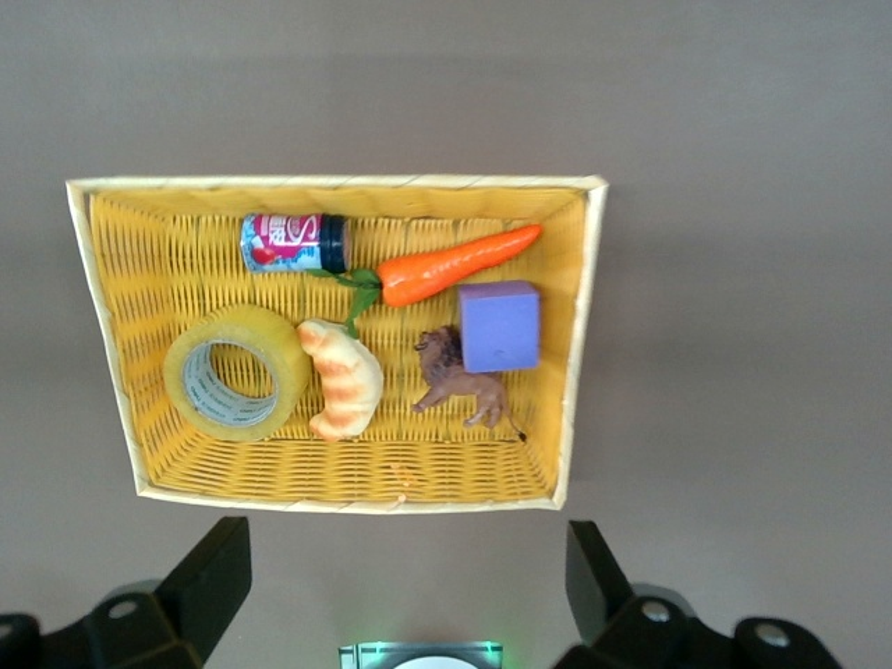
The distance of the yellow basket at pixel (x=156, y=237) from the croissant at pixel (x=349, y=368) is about 19.7cm.
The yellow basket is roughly 38.5cm across.
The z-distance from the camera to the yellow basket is 45.4cm.
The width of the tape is 11.7cm.
